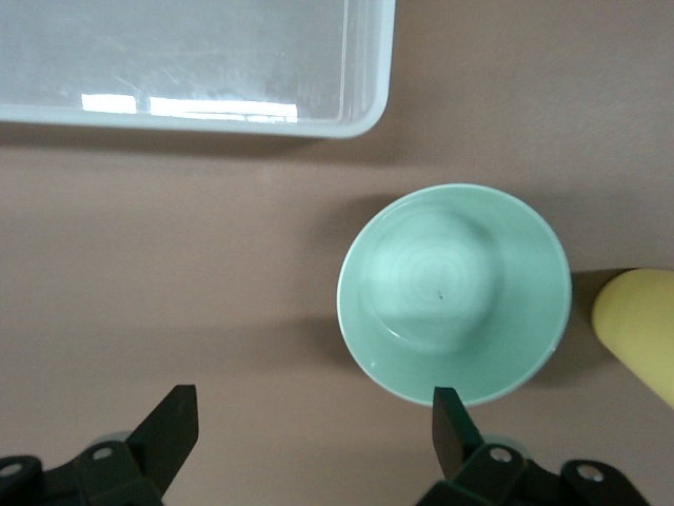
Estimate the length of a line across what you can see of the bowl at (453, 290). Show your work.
Physical span ≈ 11.9 cm
Edge pixels: (337, 295), (571, 295)
Apparent span = 571 - 337 = 234 px
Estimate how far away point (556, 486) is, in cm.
9.9
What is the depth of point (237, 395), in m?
0.263
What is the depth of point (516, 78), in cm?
22.6
